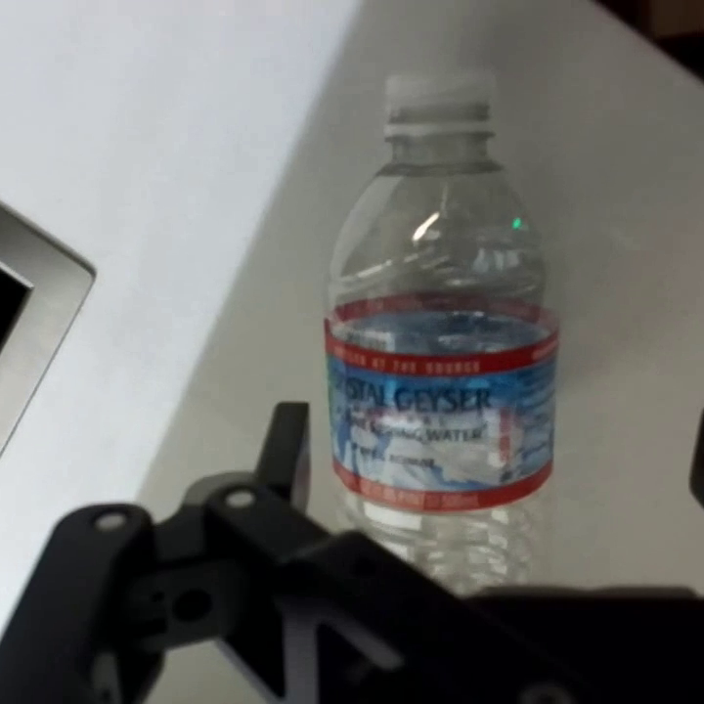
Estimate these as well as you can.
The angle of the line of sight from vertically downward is 18°.
